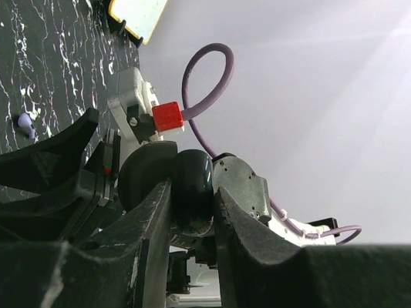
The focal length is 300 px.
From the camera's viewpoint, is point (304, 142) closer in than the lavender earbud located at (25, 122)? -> no
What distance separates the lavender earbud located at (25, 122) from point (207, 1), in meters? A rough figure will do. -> 0.72 m
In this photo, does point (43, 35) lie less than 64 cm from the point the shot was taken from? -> yes
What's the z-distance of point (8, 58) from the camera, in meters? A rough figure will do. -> 0.32 m
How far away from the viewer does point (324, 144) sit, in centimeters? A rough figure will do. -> 89 cm
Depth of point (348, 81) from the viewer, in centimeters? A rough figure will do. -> 86 cm
